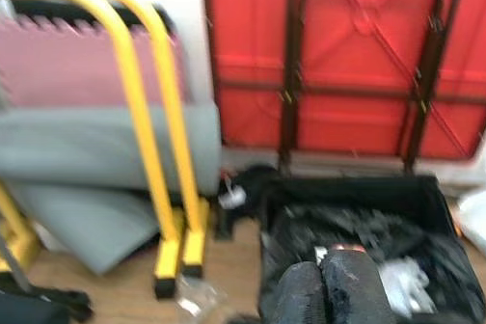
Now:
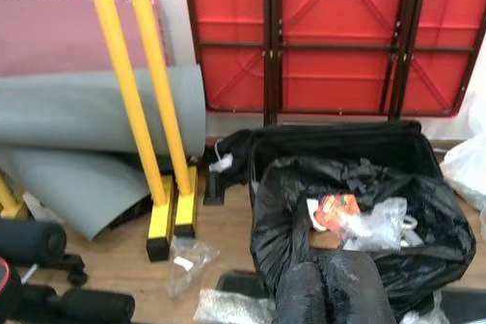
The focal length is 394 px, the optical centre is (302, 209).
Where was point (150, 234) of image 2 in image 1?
[158, 273]
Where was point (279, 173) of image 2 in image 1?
[290, 222]
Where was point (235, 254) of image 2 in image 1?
[242, 297]
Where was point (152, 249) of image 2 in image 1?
[159, 288]
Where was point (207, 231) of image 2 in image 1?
[215, 270]
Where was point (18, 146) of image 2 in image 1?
[33, 181]
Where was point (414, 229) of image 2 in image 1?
[425, 288]
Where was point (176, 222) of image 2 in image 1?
[185, 261]
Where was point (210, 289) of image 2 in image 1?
out of view
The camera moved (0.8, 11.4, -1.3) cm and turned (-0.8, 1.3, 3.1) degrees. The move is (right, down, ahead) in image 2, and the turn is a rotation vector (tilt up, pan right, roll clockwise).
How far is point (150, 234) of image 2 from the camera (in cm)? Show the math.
Same point in image 1: (158, 273)
Lens distortion: small
Corrected for the turn = (158, 273) rotated by (0.8, -1.3, -3.1) degrees = (152, 276)
Disparity in y = 276 - 234 = 42 px
Pixels from centre = 276 - 209 = 67 px
Depth = (focal length × move down - pixels from centre × move ahead) / disparity = (394 × 11.4 - 67 × (-1.3)) / 42 = (4491.6 - (-87.1)) / 42 = 4578.7 / 42 = 109.0 cm
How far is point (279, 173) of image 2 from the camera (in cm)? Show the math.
Same point in image 1: (290, 222)
Lens distortion: small
Corrected for the turn = (290, 222) rotated by (0.8, -1.3, -3.1) degrees = (282, 217)
Disparity in y = 217 - 173 = 44 px
Pixels from centre = 217 - 209 = 8 px
Depth = (focal length × move down - pixels from centre × move ahead) / disparity = (394 × 11.4 - 8 × (-1.3)) / 44 = (4491.6 - (-10.4)) / 44 = 4502 / 44 = 102.3 cm
